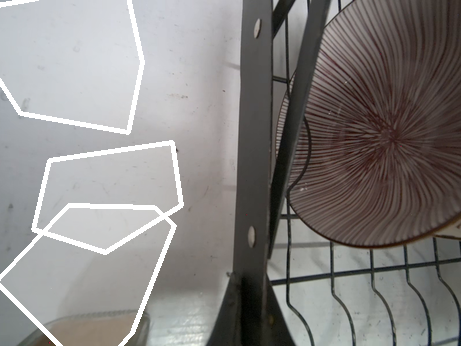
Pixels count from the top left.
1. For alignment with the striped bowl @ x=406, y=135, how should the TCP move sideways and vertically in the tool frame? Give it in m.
0.089 to the right / 0.055 up
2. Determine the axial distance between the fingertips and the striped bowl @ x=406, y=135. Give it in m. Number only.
0.042
